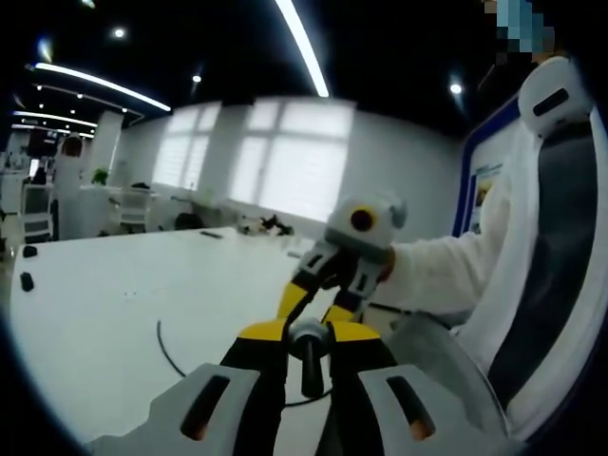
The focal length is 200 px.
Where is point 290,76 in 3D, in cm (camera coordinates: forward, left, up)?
(234.7, 24.6, 228.5)

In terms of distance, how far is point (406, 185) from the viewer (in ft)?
7.395

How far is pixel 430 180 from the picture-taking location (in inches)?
85.11

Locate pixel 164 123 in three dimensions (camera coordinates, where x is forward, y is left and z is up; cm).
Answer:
(307.3, 305.2, 228.5)

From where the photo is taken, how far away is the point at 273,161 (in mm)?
2628

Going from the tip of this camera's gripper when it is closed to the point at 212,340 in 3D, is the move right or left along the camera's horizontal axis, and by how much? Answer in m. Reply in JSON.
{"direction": "left", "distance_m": 0.229}

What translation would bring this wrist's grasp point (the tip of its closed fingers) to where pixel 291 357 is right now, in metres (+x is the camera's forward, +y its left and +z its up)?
(0.295, 0.041, -0.245)

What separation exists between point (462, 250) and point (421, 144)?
8.292 ft

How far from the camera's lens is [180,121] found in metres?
2.973

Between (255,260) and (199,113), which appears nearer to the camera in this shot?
(255,260)

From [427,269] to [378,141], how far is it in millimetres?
2465

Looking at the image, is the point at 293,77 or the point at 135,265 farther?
the point at 293,77

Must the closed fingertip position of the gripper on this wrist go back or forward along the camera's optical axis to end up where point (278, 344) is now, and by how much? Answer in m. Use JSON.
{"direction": "back", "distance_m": 0.034}

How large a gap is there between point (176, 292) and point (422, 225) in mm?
2548

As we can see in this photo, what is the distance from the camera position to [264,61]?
2015 millimetres

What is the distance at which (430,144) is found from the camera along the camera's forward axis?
211.0cm

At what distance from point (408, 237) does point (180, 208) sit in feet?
8.864

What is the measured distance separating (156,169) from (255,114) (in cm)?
241.8

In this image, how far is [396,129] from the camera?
2.211 meters

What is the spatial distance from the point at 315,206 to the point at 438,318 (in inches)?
91.74

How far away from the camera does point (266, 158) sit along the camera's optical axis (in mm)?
2645

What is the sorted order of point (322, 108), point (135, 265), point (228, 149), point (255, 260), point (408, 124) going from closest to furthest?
point (135, 265), point (255, 260), point (408, 124), point (322, 108), point (228, 149)

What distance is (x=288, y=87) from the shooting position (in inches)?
97.25

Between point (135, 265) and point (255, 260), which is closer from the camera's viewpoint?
point (135, 265)

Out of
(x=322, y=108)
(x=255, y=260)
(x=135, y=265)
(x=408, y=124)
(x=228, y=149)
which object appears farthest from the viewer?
(x=228, y=149)

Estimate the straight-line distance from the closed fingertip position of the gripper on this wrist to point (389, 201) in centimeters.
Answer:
16.3

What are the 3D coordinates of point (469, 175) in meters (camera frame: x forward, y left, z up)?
(1.801, -1.999, 0.674)
